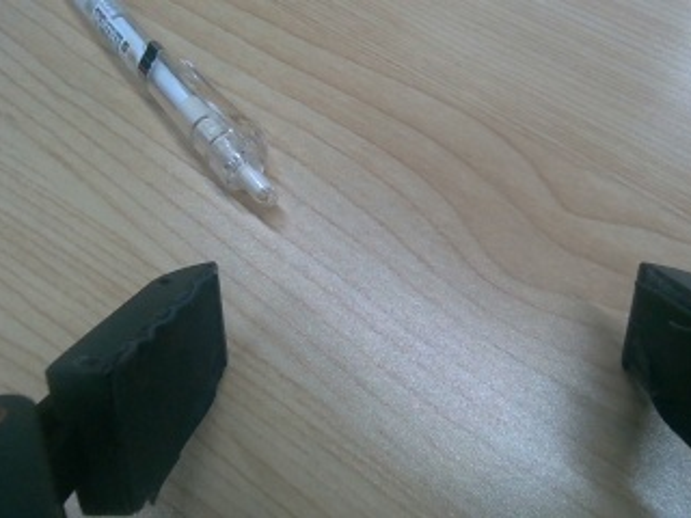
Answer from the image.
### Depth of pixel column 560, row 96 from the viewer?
About 13.2 centimeters

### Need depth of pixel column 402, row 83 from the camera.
About 13.9 centimeters

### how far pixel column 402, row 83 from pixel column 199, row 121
About 5.9 centimeters

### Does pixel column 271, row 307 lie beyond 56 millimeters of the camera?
Yes

